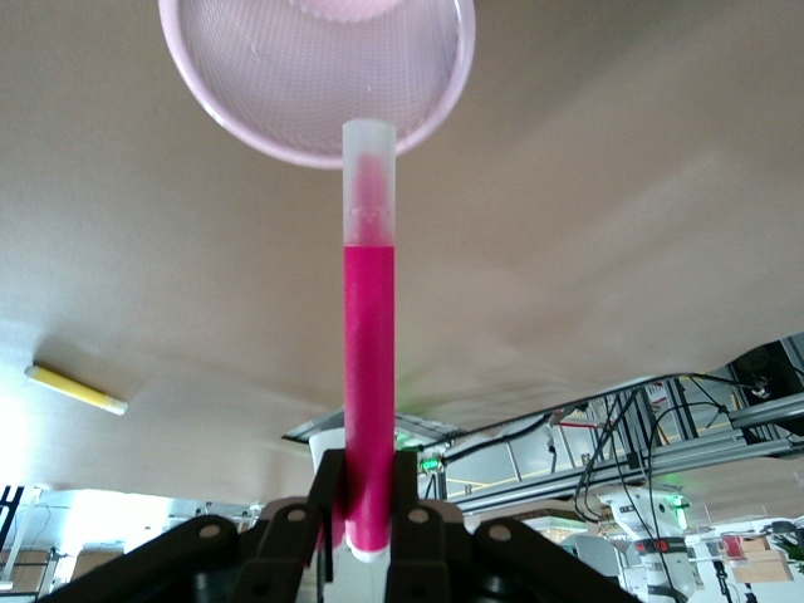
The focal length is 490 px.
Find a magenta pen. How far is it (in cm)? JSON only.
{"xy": [369, 377], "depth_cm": 13.9}
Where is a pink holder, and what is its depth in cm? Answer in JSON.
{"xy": [314, 76], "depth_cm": 18.9}
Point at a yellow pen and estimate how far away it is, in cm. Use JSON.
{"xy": [76, 390], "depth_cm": 55.6}
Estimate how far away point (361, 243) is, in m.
0.14
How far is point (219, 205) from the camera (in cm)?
32.2
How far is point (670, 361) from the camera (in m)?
0.57
